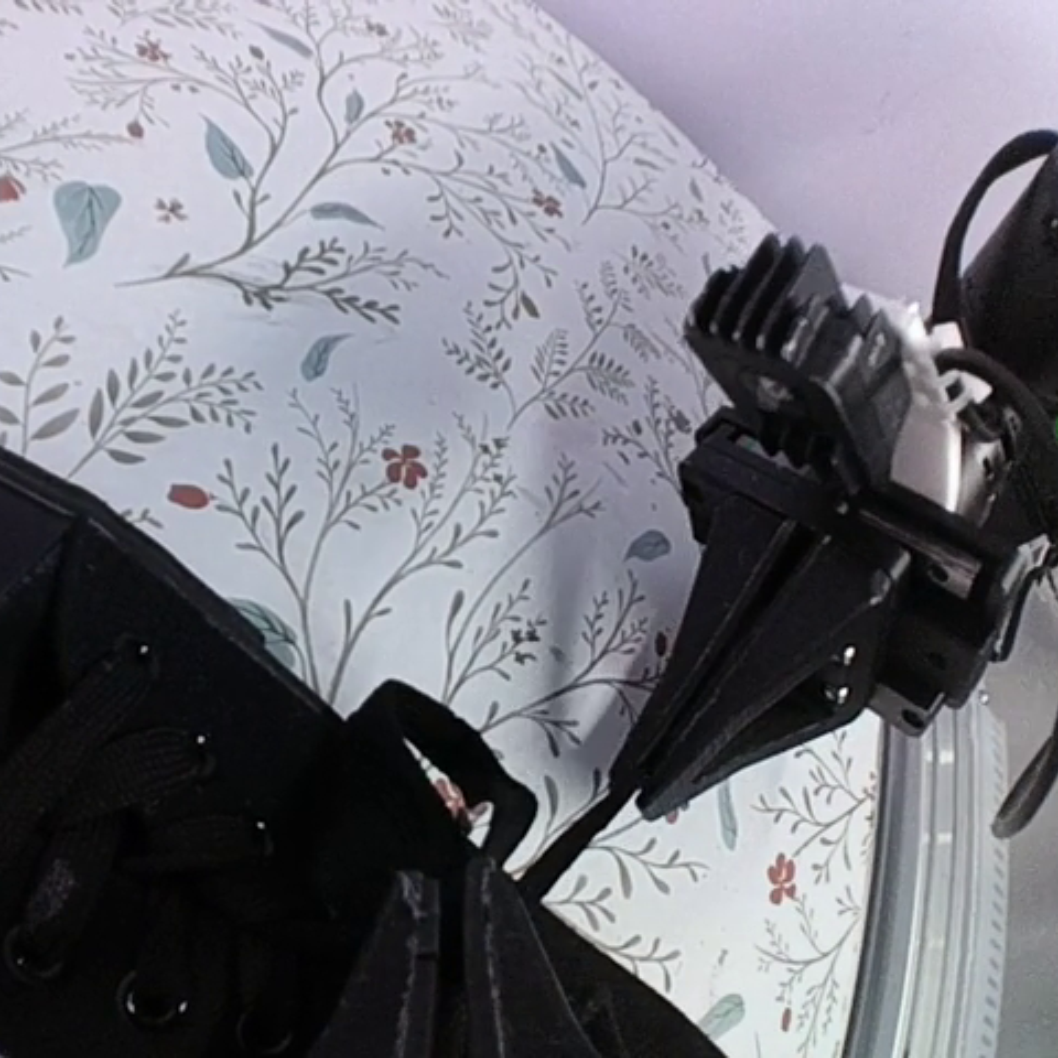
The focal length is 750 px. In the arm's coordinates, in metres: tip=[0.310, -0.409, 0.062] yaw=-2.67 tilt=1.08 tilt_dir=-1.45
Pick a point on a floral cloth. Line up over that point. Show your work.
Floral cloth: pixel (327, 281)
Where the gripper would land: (295, 901)
Offset right in the image: about -0.008 m, after correcting for the viewing angle (in raw pixels, the point is right of the landing spot)
Offset up in the image: about 0.170 m
Image right, in the arm's axes = (cos(yaw), sin(yaw)) = (cos(-2.67), sin(-2.67)) = (-0.891, -0.454)
Image up, in the arm's axes = (-sin(yaw), cos(yaw)) = (0.454, -0.891)
Move = offset right * image right + offset up * image up = -0.008 * (-0.891, -0.454) + 0.170 * (0.454, -0.891) = (0.084, -0.148) m
Target = tip + move = (0.310, -0.409) + (0.084, -0.148) = (0.394, -0.557) m
Length of the move = sqrt(0.084^2 + (-0.148)^2) = 0.170 m
Lined up before the move (within 0.02 m)? 0.170 >= 0.02, so no
